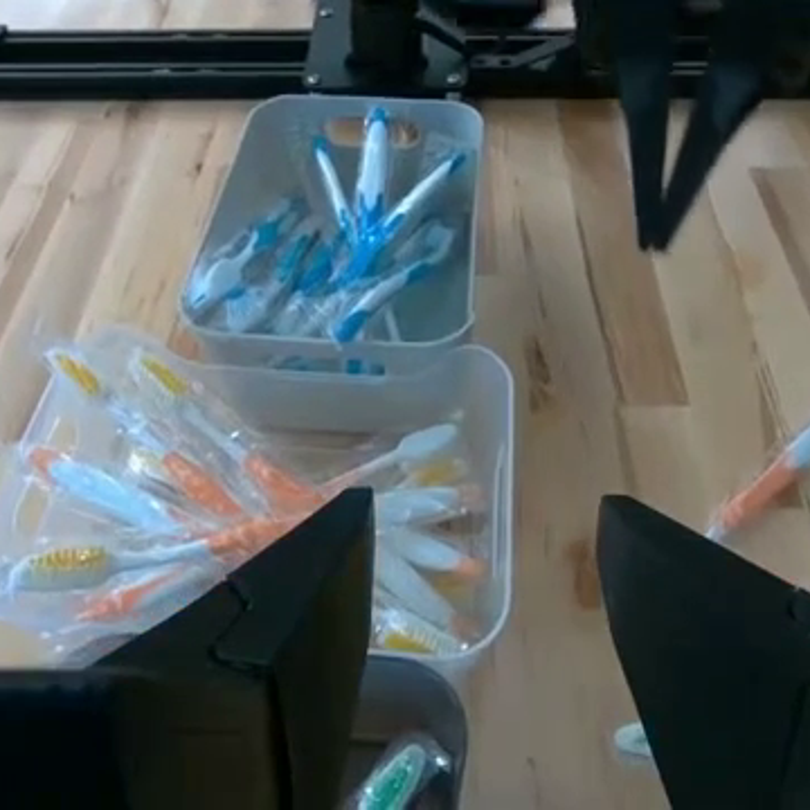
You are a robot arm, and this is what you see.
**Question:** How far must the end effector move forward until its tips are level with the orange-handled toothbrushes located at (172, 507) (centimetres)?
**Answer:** About 16.4cm

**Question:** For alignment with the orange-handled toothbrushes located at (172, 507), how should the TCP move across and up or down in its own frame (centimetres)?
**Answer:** 11.2cm left, 8.0cm down

